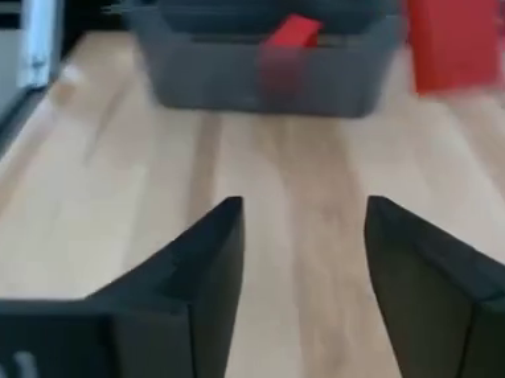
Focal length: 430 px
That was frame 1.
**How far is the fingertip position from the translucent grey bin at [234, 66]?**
205mm

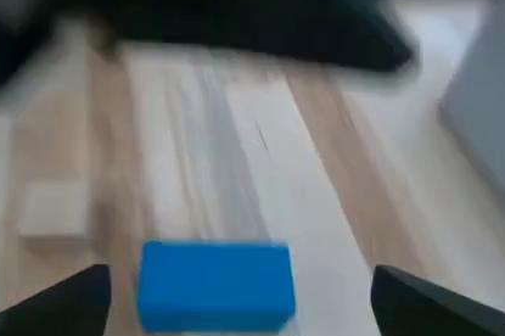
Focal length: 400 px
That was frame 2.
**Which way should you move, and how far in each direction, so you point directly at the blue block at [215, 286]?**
7mm left, 22mm down

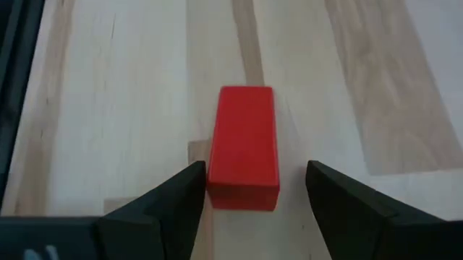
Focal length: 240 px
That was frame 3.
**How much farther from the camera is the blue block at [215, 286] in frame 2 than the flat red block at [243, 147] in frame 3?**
51mm

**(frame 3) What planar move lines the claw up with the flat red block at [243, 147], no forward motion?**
7mm left, 15mm up

